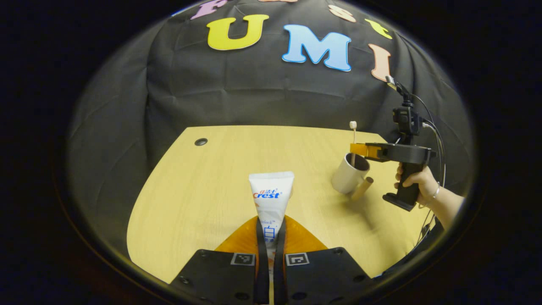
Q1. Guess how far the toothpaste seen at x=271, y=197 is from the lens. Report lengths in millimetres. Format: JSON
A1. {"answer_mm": 110}

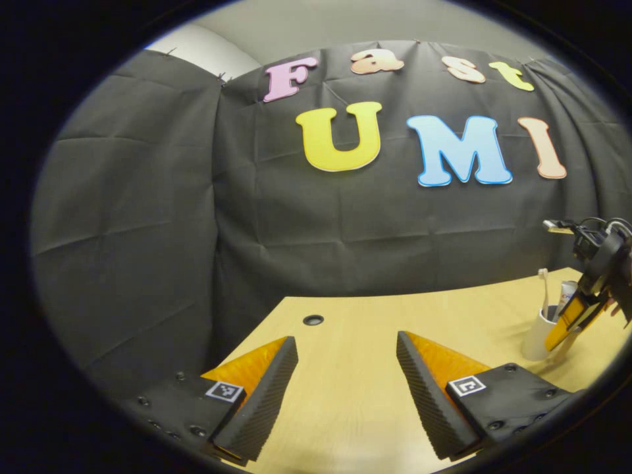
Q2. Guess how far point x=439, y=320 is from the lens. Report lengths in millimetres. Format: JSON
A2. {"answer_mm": 477}

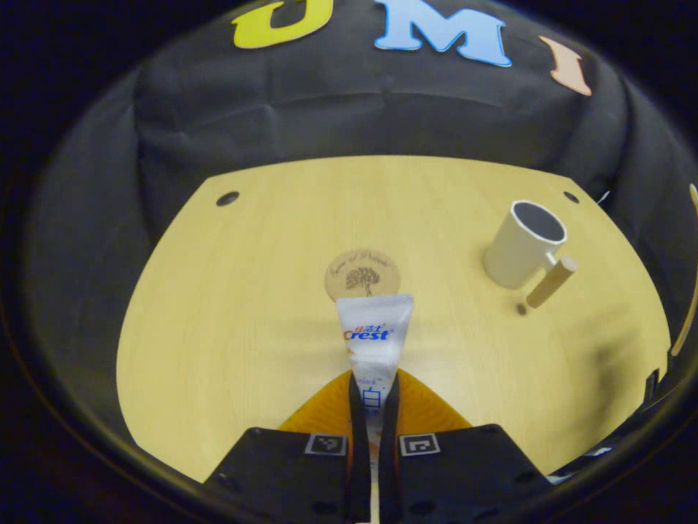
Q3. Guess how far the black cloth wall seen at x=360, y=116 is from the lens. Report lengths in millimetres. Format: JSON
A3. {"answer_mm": 545}

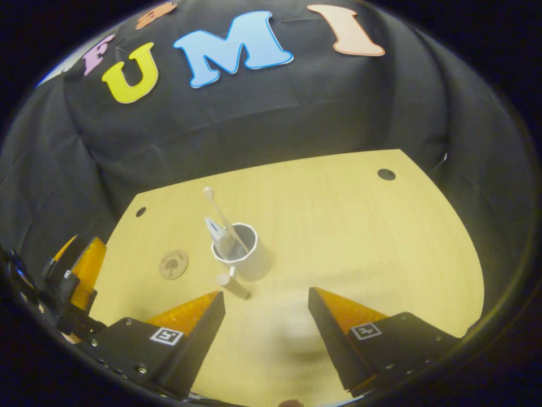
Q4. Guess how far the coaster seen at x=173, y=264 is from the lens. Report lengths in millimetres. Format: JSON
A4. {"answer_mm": 374}

